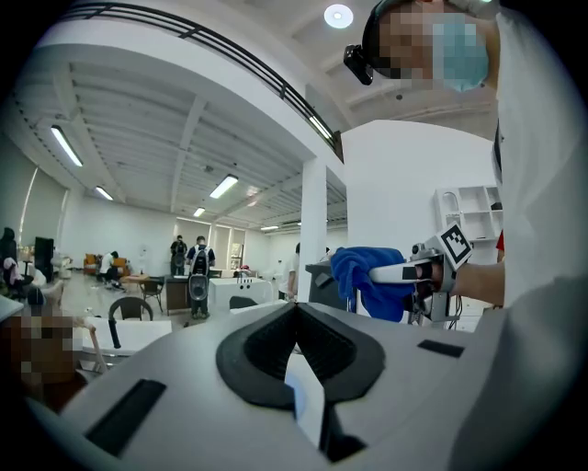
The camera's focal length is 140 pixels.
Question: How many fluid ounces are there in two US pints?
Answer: There are 32 US fluid ounces in two US pints.

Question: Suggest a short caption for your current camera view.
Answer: Blue cloth held up in a busy workspace

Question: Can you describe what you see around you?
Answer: A person in a face mask stands close by on the right, with a device on their arm that has a black-and-white marker on it and a blue cloth at its end. In front of me is a pale surface, and behind it is an open room with chairs, tables and several people. Strip lights hang from the ceiling, and white shelves are on the right.

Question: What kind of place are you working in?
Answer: I'm in a large, bright indoor room with white walls, a high ceiling and an upper level with a railing.

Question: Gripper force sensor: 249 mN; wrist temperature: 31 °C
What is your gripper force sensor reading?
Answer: 249 mN

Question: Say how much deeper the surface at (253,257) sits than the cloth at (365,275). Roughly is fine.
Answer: 17 feet.

